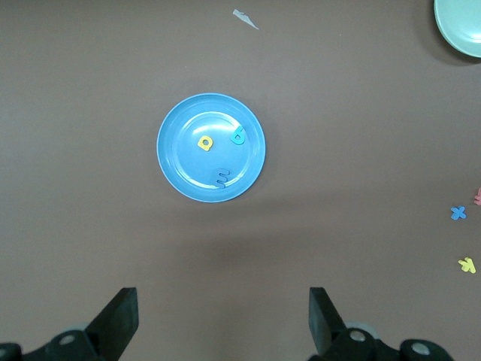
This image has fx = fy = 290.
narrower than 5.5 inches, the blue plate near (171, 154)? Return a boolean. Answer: False
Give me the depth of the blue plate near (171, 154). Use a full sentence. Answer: Seen from the camera, the blue plate near (171, 154) lies at a depth of 21.3 inches.
